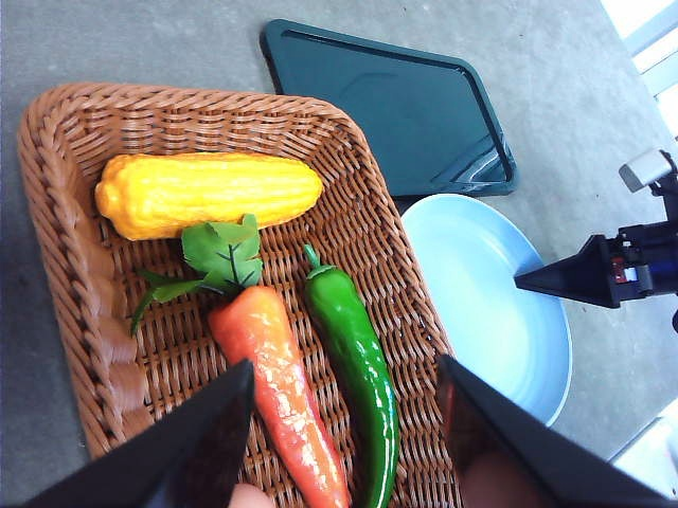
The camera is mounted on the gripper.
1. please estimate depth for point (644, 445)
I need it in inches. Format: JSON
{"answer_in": 18.6}
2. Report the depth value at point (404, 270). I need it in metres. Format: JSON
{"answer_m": 0.306}
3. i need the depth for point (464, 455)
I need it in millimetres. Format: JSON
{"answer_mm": 103}
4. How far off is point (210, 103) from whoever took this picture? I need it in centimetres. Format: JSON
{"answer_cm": 26.7}
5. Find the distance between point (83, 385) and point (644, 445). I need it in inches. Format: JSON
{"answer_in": 19.8}
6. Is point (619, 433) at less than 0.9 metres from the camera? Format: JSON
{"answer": true}
